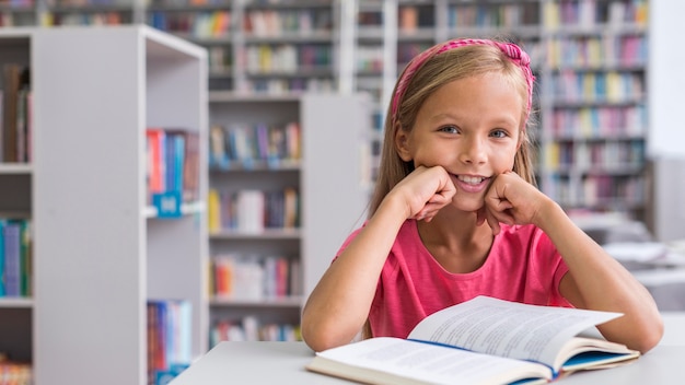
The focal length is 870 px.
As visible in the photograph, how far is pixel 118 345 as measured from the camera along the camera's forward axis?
261 centimetres

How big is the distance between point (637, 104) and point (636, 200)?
87cm

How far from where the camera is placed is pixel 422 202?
1256 millimetres

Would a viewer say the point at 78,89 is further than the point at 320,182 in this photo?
No

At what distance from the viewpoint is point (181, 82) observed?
3.22 metres

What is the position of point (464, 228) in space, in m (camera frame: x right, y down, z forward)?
(0.20, 0.06, 1.42)

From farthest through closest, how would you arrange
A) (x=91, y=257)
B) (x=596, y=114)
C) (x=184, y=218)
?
1. (x=596, y=114)
2. (x=184, y=218)
3. (x=91, y=257)

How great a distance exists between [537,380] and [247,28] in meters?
7.30

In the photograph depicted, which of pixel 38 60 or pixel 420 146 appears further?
pixel 38 60

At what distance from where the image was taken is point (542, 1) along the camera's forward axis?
770 cm

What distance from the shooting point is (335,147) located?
4.62 m

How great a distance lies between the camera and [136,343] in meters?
2.60

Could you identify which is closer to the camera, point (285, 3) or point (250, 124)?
point (250, 124)

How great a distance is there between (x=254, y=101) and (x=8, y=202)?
232 cm

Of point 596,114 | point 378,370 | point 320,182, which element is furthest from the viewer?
point 596,114

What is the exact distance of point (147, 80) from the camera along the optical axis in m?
3.21

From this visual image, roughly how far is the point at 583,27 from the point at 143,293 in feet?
20.0

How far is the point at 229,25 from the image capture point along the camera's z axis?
7887mm

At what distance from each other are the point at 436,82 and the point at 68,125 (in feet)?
5.33

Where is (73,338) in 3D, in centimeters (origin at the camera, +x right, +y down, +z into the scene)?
(-82, 44, 263)

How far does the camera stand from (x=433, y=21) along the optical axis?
26.0 feet

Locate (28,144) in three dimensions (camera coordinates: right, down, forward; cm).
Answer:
(-97, -15, 267)

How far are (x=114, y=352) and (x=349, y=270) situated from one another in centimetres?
166
